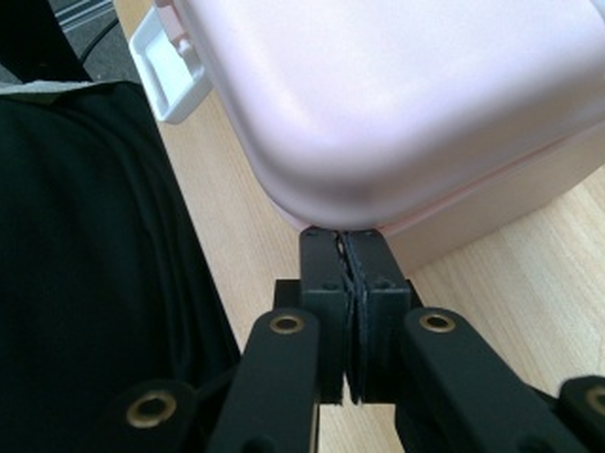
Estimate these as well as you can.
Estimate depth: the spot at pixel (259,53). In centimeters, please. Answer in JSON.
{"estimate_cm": 7.8}

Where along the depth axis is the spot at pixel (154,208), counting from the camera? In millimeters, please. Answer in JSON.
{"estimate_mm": 269}

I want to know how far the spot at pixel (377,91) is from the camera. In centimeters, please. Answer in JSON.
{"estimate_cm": 7.3}

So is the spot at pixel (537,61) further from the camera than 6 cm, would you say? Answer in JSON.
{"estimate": true}

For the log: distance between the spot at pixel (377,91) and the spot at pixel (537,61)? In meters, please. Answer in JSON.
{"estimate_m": 0.043}

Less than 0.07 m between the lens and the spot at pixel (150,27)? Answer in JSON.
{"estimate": false}

